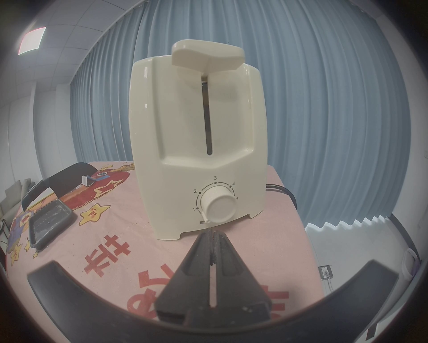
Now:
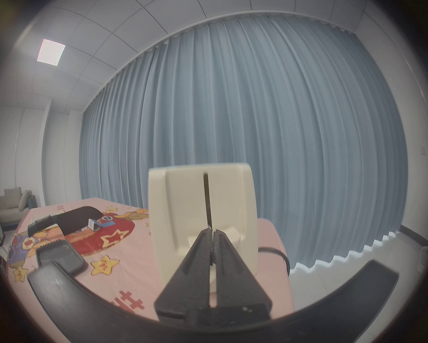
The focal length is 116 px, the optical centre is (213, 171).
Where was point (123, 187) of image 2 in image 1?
[119, 149]
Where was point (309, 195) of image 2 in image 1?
[310, 156]
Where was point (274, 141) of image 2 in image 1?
[278, 94]
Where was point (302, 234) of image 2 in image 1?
[298, 194]
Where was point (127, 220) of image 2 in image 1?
[122, 171]
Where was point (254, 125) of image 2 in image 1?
hidden
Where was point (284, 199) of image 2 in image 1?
[283, 156]
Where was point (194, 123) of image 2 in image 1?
hidden
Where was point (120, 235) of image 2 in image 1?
[113, 184]
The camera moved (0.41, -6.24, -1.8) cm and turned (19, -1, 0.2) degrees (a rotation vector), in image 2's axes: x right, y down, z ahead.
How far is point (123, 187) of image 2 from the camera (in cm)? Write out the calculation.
Same point in image 1: (119, 149)
Lens distortion: too large to triangulate
Estimated depth ≈ 122.3 cm
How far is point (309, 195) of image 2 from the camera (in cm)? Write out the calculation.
Same point in image 1: (310, 156)
Lens distortion: too large to triangulate
Estimated depth ≈ 65.9 cm
